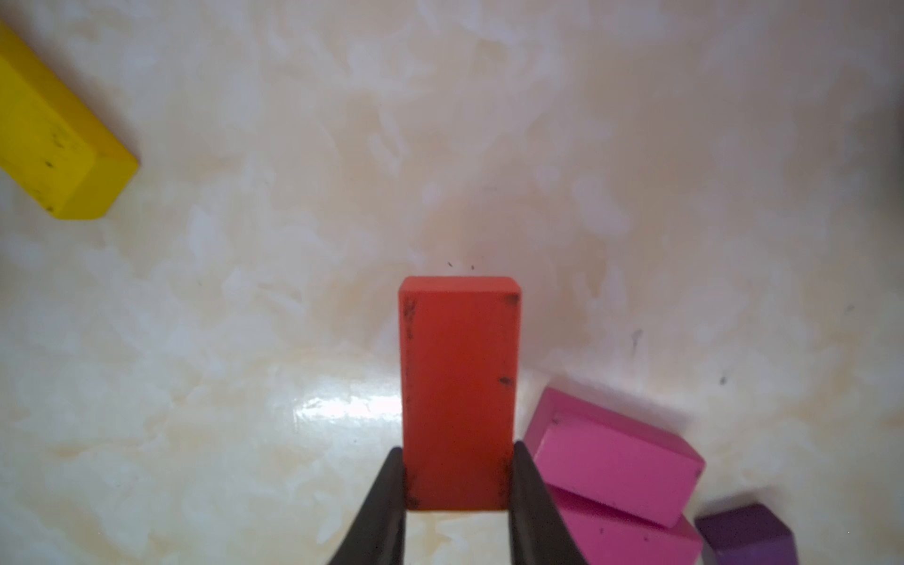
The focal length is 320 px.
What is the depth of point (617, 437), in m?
0.115
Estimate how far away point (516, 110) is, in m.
0.111
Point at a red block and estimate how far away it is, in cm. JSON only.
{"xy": [459, 314], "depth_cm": 7.5}
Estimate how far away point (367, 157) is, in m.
0.116
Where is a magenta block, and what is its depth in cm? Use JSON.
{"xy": [604, 456], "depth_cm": 11.7}
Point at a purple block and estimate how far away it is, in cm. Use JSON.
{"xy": [748, 538], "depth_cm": 12.3}
